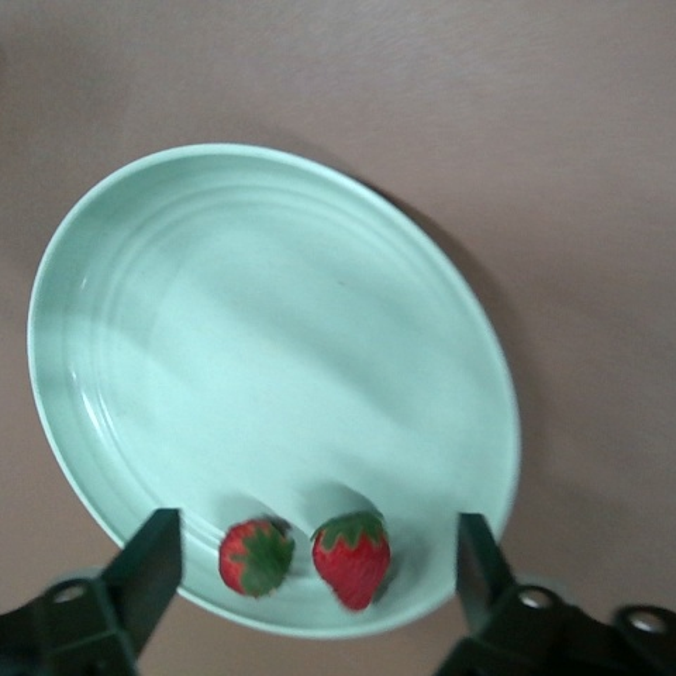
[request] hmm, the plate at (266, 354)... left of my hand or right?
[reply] From what I can see, left.
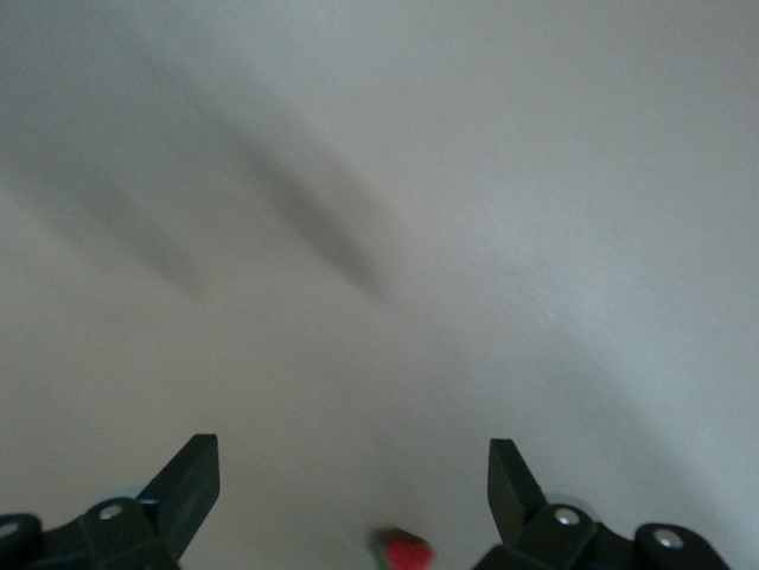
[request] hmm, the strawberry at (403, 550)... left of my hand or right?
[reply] From what I can see, right.
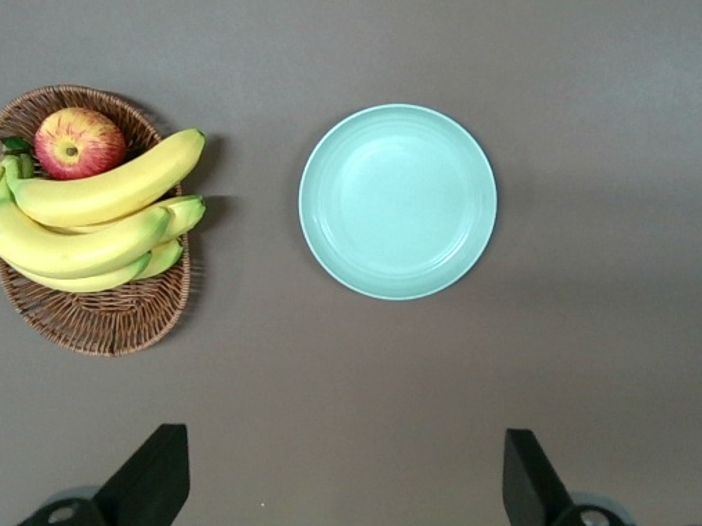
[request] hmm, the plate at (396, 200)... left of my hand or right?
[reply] From what I can see, right.
